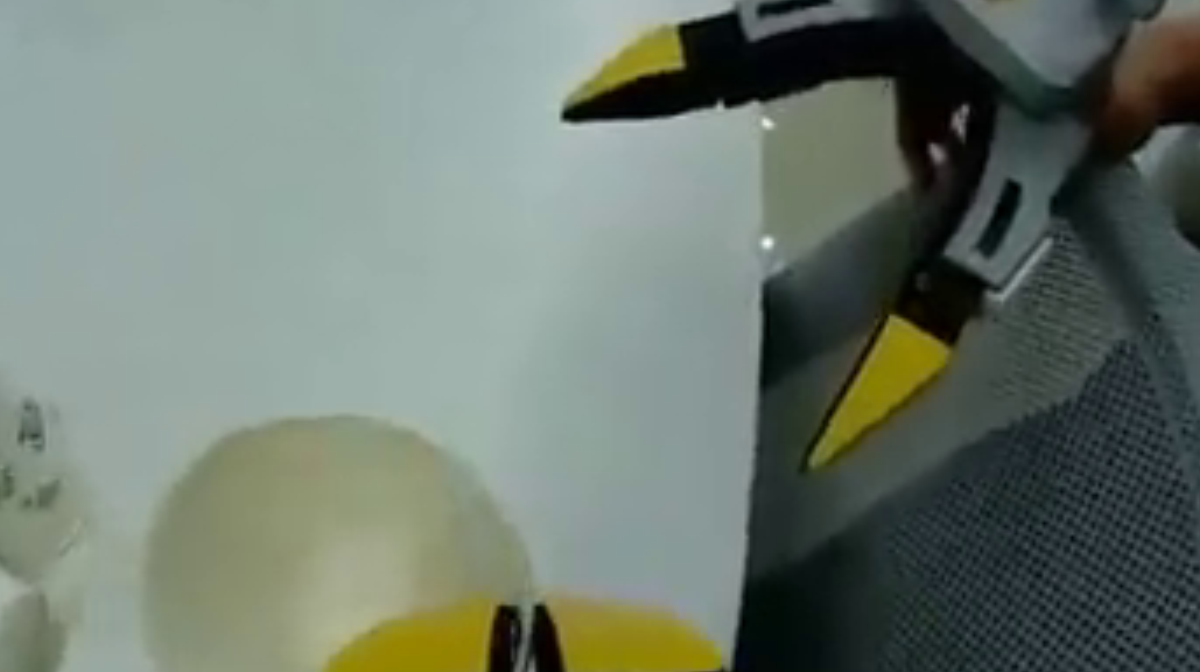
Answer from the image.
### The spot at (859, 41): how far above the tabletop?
Its height is 0.145 meters.

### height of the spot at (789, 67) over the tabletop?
Its height is 0.128 meters.

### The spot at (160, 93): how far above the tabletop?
Its height is 0.000 meters.

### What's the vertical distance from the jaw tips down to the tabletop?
The tips are 0.131 meters up.

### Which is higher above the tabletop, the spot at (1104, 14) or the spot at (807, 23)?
The spot at (1104, 14) is higher.

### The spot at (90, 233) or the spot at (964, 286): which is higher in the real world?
The spot at (964, 286) is higher.

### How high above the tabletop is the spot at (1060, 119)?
It's 0.167 meters up.

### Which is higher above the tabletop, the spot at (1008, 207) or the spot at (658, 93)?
It's the spot at (1008, 207).

